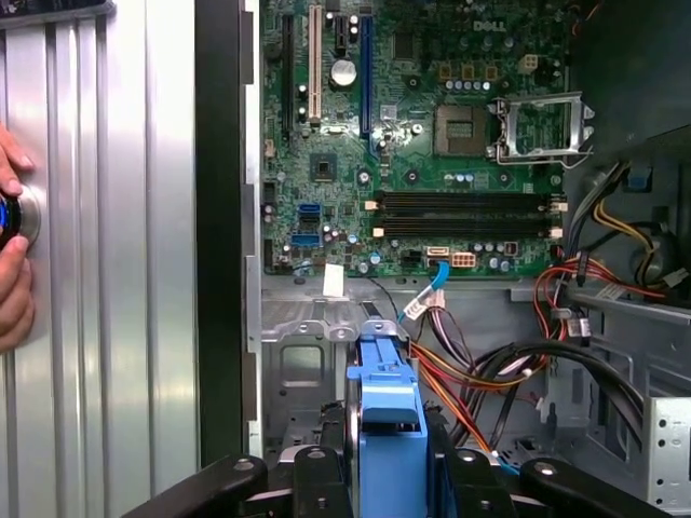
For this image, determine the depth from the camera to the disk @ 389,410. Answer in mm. I'd say 128 millimeters.
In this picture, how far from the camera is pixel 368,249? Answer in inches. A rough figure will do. 14 inches.
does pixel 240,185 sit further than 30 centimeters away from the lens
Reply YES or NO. NO
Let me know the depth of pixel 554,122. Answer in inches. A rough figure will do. Maybe 14 inches.
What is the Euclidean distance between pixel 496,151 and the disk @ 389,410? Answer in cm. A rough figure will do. Roughly 28 centimeters in a straight line.
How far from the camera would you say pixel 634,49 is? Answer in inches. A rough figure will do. Its depth is about 11 inches.
